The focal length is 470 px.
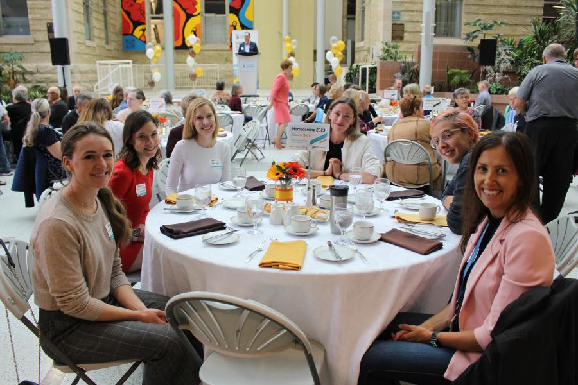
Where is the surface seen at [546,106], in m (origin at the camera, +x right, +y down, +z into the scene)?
(2.45, -0.82, 4.46)

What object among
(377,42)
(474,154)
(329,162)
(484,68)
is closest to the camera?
(474,154)

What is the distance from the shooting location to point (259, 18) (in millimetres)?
20844

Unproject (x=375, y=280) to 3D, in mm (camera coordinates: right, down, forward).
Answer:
(321, 328, 1743)

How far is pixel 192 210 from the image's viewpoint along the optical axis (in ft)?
8.22

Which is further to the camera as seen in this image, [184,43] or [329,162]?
[184,43]

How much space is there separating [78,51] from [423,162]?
1656 cm

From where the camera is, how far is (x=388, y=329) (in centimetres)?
186

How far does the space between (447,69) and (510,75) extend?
1.91 metres

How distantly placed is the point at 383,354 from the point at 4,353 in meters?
2.18

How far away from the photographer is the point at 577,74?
446 centimetres

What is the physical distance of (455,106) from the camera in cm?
881

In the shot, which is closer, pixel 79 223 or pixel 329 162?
pixel 79 223

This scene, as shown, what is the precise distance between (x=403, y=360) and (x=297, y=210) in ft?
2.85

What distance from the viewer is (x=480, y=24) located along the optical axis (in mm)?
16672

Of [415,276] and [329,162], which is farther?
[329,162]

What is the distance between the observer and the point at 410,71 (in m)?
14.7

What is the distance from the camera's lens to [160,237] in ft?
6.82

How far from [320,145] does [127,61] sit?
60.9ft

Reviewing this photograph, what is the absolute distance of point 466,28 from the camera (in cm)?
1908

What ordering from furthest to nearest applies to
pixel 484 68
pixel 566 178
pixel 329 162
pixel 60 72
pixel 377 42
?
pixel 377 42 > pixel 484 68 > pixel 60 72 > pixel 566 178 > pixel 329 162

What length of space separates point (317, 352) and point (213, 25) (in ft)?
73.6

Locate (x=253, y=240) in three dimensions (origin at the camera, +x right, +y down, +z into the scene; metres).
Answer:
(-0.16, 0.21, 2.06)
